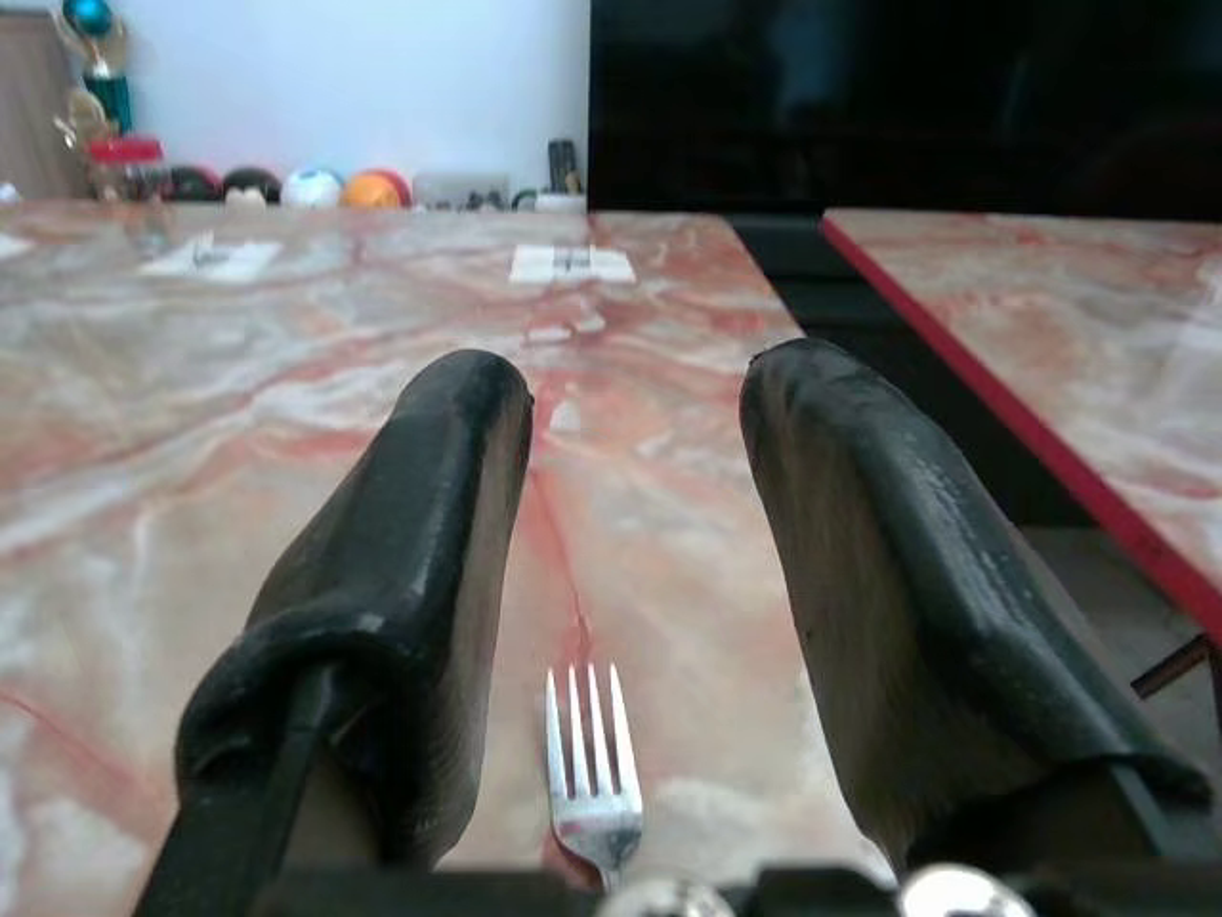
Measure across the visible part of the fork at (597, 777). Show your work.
Real span ≈ 2.4 cm
Opposite edges: (548, 782), (635, 774)
Span in pixels = √((635 - 548)² + (782 - 774)²) = 87 px
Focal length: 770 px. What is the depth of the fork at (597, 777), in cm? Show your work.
Depth = focal length · real span / span in pixels = 770 · 2.4 / 87 = 21.2 cm
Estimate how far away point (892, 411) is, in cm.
7.2
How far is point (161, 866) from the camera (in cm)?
6.1
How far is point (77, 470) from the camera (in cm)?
34.0
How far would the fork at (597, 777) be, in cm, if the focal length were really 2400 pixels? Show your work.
Depth = focal length · real span / span in pixels = 2400 · 2.4 / 87 = 66.2 cm
